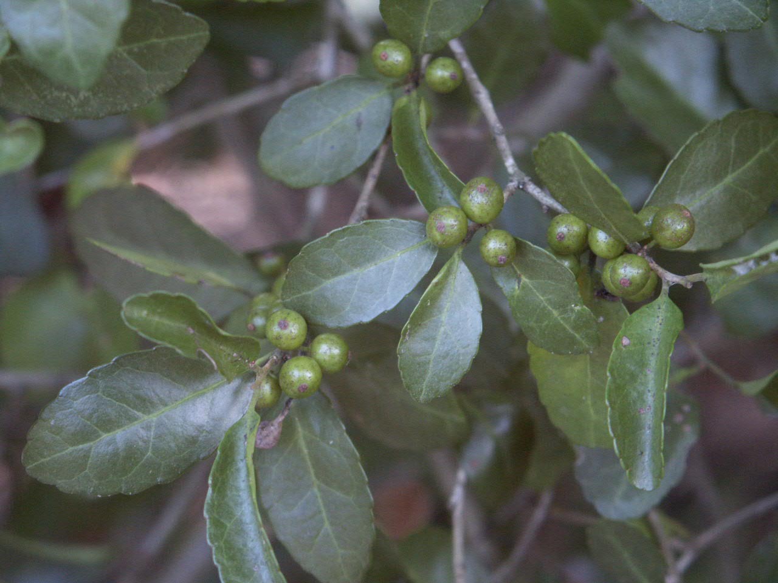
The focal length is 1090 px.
Figure out the length of the cluster of green berry located at column 291, row 342. I need it in cm.
Answer: Tip to tip, the cluster of green berry located at column 291, row 342 measures about 2.0 centimeters.
Figure out the length of the holly leaf located at column 134, row 424. I need it in cm.
Answer: Tip to tip, the holly leaf located at column 134, row 424 measures about 3.2 centimeters.
How wide is the holly leaf located at column 134, row 424 from the gripper's point of view, in cm?
Answer: A grasp on the holly leaf located at column 134, row 424 requires a jaw opening of about 1.7 centimeters.
will need to grip the cluster of green berry located at column 291, row 342, how wide is it
I need it in cm.
Answer: Edge to edge, the cluster of green berry located at column 291, row 342 spans 1.3 centimeters.
please estimate depth for the green berry located at column 481, row 200
I need it in cm.
Answer: The depth of the green berry located at column 481, row 200 is 14.0 centimeters.
